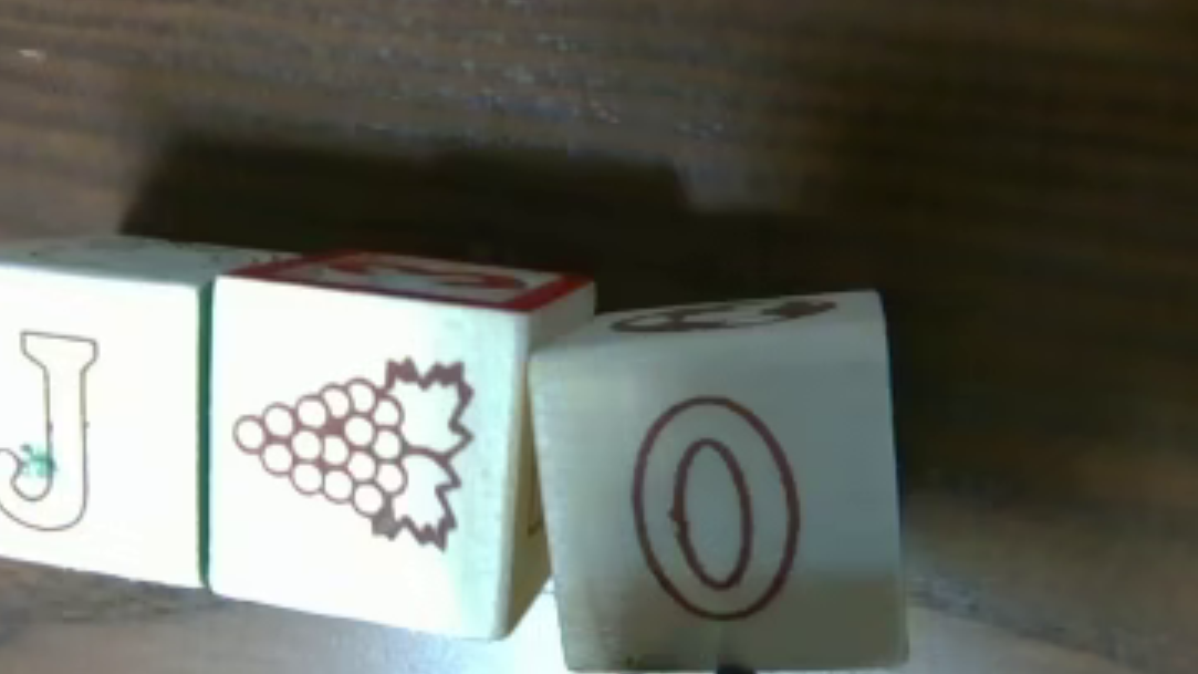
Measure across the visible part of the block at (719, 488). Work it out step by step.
Real size ~ 2.9 cm
Endpoints: (545, 501), (892, 477)
Apparent size = sqrt((892 - 545)**2 + (501 - 477)**2) = 348 px
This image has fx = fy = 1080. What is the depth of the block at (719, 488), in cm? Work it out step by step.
Depth = focal length * real size / apparent size = 1080 * 2.9 / 348 = 9.0 cm
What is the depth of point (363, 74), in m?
0.119
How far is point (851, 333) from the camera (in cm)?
8.5
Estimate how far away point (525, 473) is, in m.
0.096
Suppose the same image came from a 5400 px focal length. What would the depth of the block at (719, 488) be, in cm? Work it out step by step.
Depth = focal length * real size / apparent size = 5400 * 2.9 / 348 = 45.0 cm
